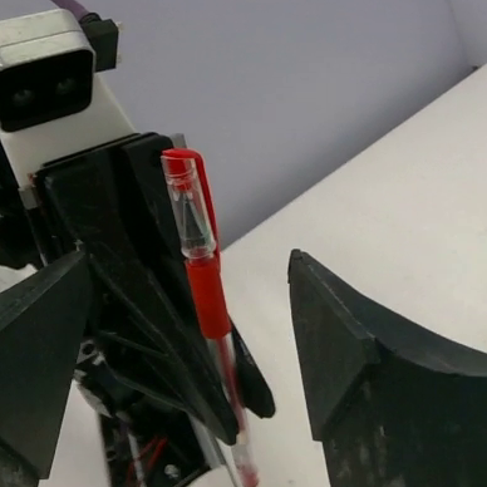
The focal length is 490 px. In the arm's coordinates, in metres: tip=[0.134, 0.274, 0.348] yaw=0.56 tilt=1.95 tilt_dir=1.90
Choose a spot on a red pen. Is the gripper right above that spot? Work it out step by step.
Red pen: pixel (183, 165)
Going straight down, the gripper lands at: (189, 265)
Offset right in the image ≈ 0.015 m
Offset up in the image ≈ 0.003 m
Image right, in the arm's axes = (cos(yaw), sin(yaw)) = (cos(0.56), sin(0.56)) = (0.847, 0.531)
Image up, in the arm's axes = (-sin(yaw), cos(yaw)) = (-0.531, 0.847)
Move = offset right × image right + offset up × image up = 0.015 × (0.847, 0.531) + 0.003 × (-0.531, 0.847) = (0.011, 0.011) m
New position = tip + move = (0.134, 0.274) + (0.011, 0.011) = (0.145, 0.285) m
Distance to move = √(0.011² + 0.011²) = 0.016 m
Lined up (within 0.02 m)? 0.016 < 0.02, so yes
